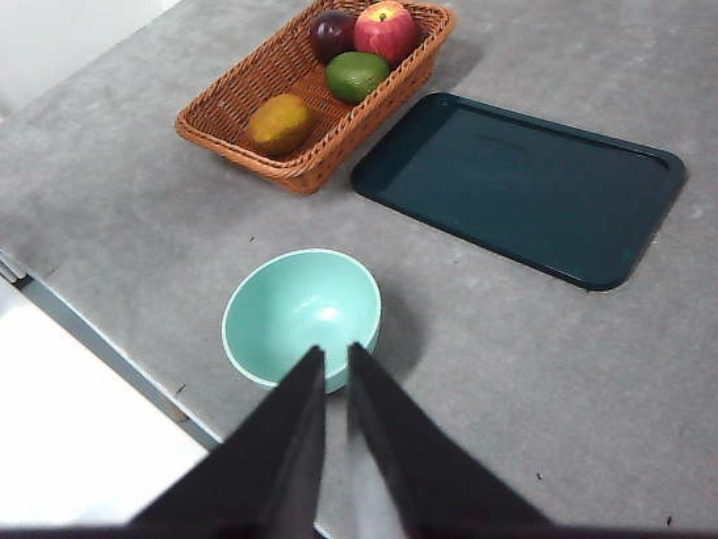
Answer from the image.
How long is the dark tray seen at [566, 200] please?
Options: 53.9 cm | 13.3 cm | 26.8 cm | 108.7 cm
Answer: 26.8 cm
farther from camera: the teal bowl seen at [306, 299] or the basket seen at [280, 66]?
Options: the teal bowl | the basket
Answer: the basket
In this picture, how far from the camera is the dark tray seen at [566, 200]?
Options: 195.8 cm | 382.1 cm | 100.4 cm | 51.4 cm
Answer: 51.4 cm
